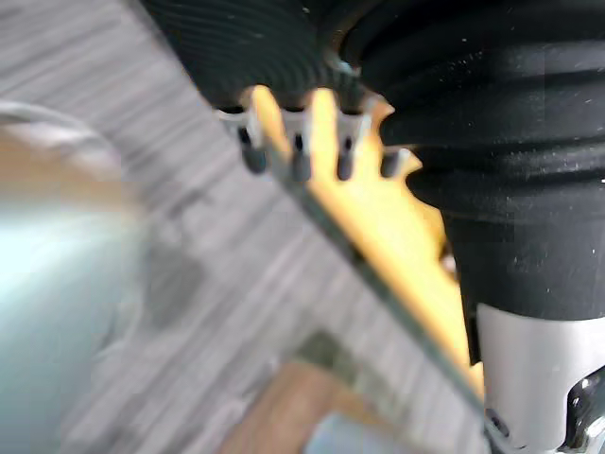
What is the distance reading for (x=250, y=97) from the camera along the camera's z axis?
115 mm

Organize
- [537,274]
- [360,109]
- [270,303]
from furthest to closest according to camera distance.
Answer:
[270,303] > [360,109] > [537,274]

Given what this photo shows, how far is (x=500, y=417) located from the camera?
8.6 centimetres

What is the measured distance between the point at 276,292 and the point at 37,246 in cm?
49.2

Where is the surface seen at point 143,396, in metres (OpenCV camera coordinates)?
(-0.263, 0.252, 0.451)

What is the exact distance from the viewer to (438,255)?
625 millimetres

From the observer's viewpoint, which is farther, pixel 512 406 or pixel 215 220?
pixel 215 220

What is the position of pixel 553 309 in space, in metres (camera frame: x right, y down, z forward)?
(0.054, 0.016, 0.063)

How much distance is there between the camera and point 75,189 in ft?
0.44

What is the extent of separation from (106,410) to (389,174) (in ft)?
1.73

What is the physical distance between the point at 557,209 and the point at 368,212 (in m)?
0.48

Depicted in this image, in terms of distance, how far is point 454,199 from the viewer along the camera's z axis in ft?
0.21

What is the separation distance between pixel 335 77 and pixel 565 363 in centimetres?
10.0

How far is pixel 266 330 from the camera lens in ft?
1.89

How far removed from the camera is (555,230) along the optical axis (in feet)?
0.19

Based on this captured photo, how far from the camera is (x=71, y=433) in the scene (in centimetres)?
39.8

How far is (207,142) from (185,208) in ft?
0.43

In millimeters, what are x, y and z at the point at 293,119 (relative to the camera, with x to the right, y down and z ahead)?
(-8, -54, 133)

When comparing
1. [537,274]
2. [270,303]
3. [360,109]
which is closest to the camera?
[537,274]

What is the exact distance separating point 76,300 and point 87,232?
0.04 metres

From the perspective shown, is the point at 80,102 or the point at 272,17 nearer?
the point at 272,17

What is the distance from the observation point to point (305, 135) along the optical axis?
0.15m

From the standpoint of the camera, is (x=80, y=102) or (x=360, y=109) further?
(x=80, y=102)
